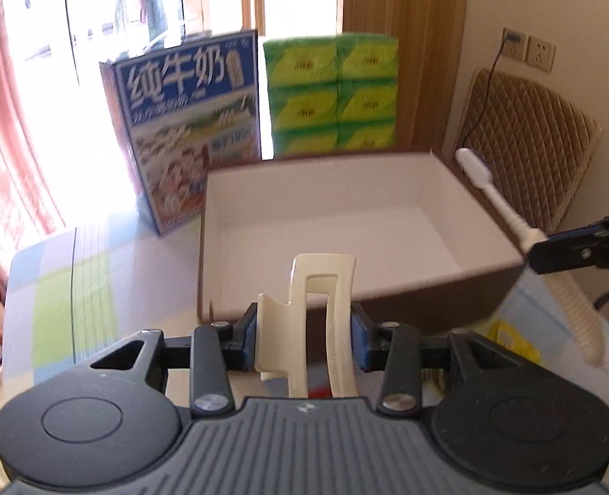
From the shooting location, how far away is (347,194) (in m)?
0.491

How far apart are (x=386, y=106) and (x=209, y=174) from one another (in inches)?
15.20

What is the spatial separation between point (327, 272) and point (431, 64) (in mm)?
887

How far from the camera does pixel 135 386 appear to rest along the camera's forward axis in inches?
2.43

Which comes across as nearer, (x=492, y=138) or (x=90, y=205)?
(x=492, y=138)

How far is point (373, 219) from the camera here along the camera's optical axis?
0.512m

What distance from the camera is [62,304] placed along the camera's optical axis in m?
0.371

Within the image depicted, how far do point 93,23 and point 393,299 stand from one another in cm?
173.1

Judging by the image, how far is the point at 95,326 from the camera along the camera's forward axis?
13.97 inches

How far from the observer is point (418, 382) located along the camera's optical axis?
6.8 centimetres

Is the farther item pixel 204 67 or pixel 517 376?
pixel 204 67

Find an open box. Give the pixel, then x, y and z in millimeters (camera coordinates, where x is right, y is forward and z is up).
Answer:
(462, 297), at (163, 300, -53)

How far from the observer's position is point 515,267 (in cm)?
28.8

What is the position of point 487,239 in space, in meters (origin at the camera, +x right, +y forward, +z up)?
(0.234, 0.364, 0.008)

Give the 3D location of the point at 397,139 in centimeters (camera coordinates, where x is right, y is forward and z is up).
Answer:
(27.2, 87.1, 31.3)

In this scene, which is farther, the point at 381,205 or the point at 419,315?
the point at 381,205

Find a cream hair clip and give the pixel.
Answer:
(308, 302)

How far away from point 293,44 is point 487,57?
681 mm

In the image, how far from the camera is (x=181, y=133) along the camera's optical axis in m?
0.411
